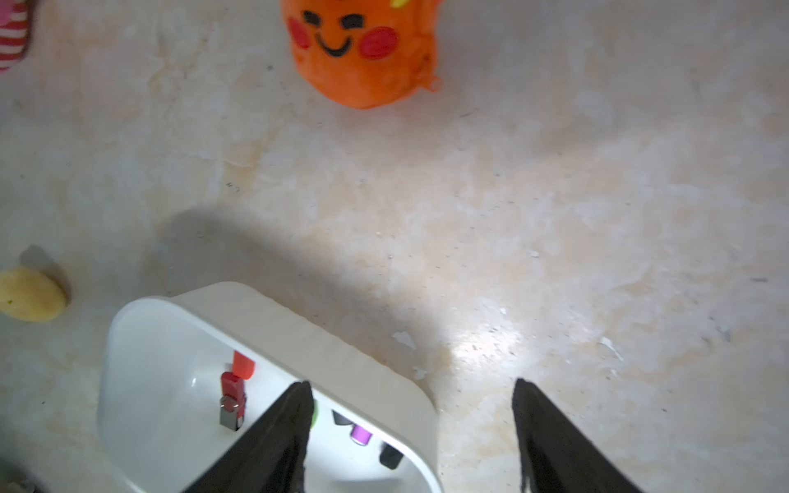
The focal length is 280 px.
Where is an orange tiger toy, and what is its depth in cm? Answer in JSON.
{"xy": [363, 45], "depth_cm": 13.4}
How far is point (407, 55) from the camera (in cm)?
14.1
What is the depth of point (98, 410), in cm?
19.6
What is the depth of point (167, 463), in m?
0.217
